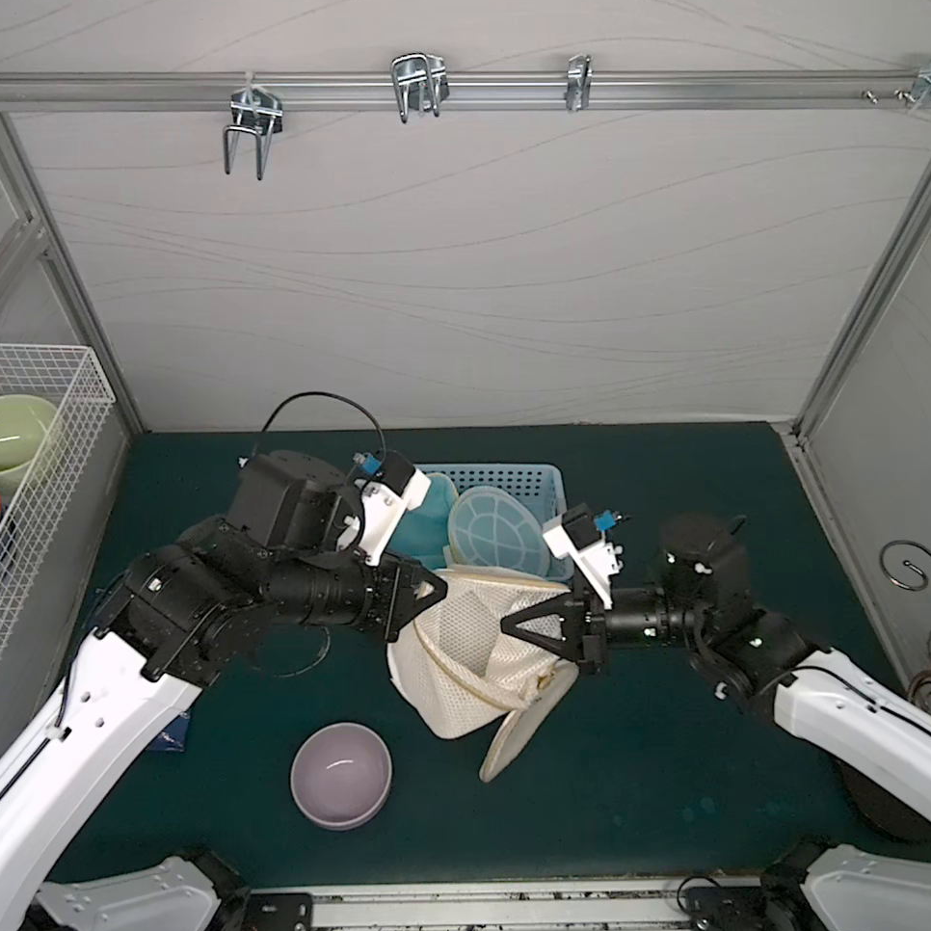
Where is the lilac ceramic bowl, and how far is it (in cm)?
(340, 771), 84.8 cm
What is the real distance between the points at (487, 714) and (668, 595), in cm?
20.7
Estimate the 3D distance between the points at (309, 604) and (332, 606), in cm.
2.0
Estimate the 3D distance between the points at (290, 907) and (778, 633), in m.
0.579
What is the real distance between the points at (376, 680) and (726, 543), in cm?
38.1
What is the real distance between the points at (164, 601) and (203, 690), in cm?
6.6
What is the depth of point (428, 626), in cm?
64.8
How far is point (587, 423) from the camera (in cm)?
127.2
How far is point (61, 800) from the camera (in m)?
0.393
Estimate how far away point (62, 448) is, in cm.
71.4
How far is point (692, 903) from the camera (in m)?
0.766
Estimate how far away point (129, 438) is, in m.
1.236
